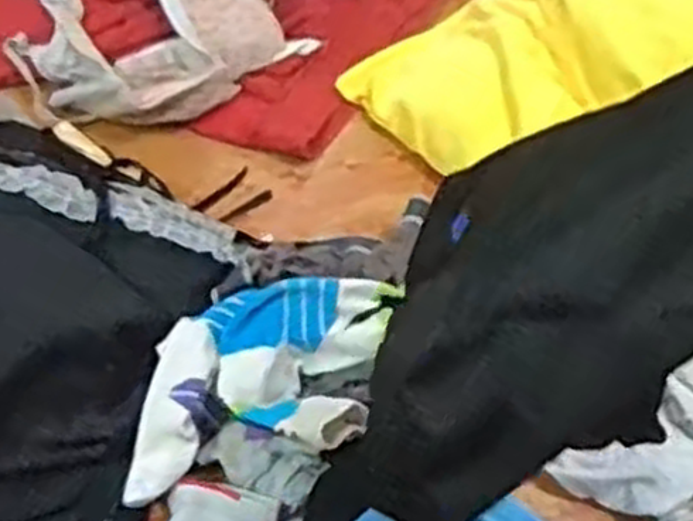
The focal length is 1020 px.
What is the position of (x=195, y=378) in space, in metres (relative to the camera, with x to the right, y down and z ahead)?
(-0.111, 0.087, 0.737)

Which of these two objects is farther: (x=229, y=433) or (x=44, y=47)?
(x=44, y=47)

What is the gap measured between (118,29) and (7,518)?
1.633 ft

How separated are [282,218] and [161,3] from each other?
0.24 metres

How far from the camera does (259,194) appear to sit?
36.45 inches

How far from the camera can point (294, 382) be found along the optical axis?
0.78 m

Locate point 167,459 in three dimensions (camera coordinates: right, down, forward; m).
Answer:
(-0.130, 0.143, 0.719)

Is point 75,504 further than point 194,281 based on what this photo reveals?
No

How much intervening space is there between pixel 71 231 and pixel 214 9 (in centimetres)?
30.5

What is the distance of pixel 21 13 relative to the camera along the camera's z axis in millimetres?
963

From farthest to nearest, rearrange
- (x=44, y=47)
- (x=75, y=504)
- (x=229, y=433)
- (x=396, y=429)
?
(x=44, y=47)
(x=229, y=433)
(x=75, y=504)
(x=396, y=429)

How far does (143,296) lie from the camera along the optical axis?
77.1 cm

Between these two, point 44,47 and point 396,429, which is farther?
point 44,47

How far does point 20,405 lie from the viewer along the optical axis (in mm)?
691

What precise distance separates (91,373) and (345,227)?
0.949 ft

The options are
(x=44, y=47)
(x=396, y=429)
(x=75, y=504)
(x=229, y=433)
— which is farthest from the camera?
(x=44, y=47)

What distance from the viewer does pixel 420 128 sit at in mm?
940

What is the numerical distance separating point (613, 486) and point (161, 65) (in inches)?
21.63

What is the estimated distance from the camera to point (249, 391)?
74.9 cm

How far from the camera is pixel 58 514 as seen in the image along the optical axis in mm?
683

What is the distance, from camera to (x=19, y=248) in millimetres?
751

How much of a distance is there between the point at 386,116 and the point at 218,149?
15.7cm

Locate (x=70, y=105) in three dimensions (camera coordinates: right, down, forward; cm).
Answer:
(-25.6, -14.2, 93.3)
